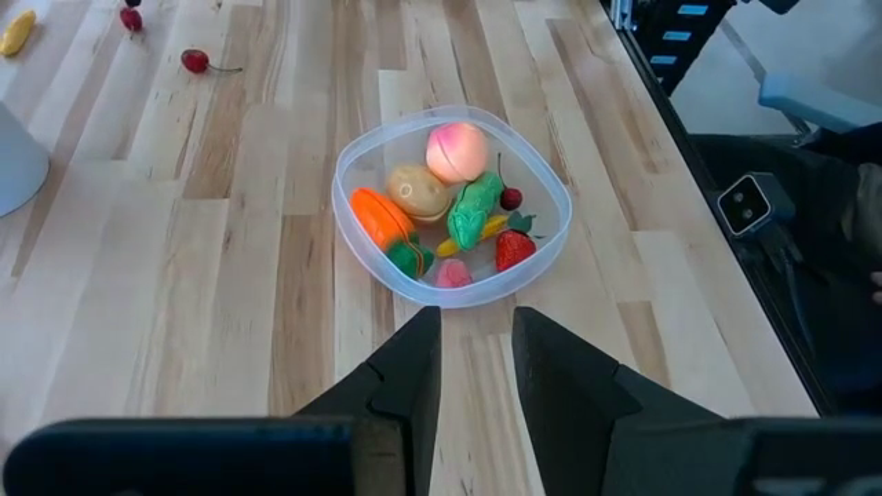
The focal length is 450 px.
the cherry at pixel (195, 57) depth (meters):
0.45
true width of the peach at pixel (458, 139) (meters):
0.05
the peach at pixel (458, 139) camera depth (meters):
0.34
